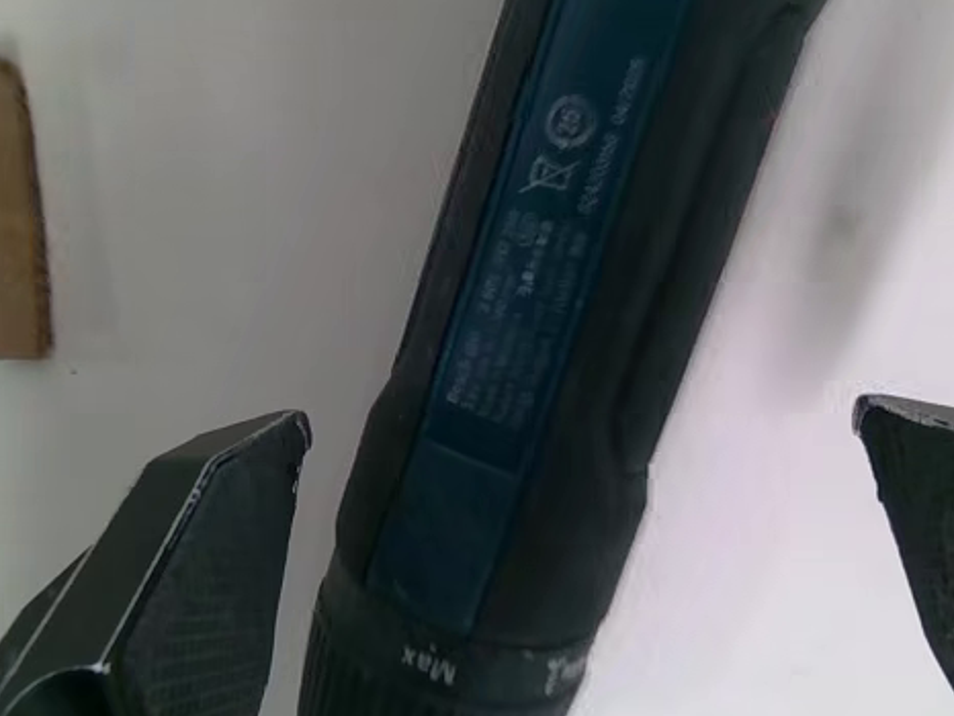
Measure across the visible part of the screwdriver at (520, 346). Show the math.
Actual size ≈ 3.3 cm
Edges: (412, 306), (673, 404)
Size in pixels = √((673 - 412)² + (404 - 306)²) = 279 px
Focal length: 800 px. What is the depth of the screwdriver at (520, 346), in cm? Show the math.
Distance = focal length × actual size / size in pixels = 800 × 3.3 / 279 = 9.5 cm
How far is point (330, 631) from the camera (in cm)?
9.6
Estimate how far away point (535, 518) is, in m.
0.091
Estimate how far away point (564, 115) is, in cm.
8.4
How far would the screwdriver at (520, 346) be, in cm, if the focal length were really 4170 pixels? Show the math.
Distance = focal length × actual size / size in pixels = 4170 × 3.3 / 279 = 49.3 cm
